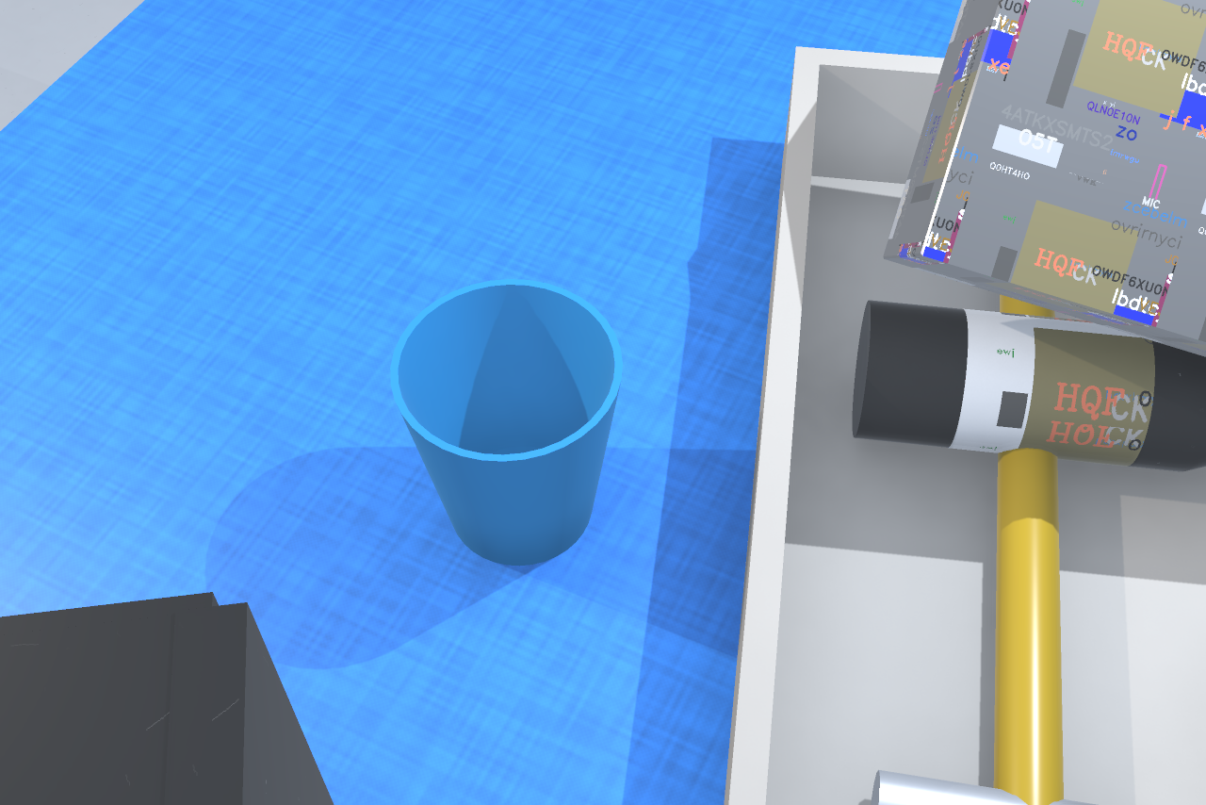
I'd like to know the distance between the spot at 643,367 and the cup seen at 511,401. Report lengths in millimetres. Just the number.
79
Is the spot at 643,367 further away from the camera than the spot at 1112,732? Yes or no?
Yes
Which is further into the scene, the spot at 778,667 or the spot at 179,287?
spot at 179,287
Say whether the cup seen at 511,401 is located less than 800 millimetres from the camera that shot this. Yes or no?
Yes
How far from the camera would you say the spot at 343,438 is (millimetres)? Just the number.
642
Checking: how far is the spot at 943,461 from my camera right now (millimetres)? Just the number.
627
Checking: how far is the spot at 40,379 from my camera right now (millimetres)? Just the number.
665
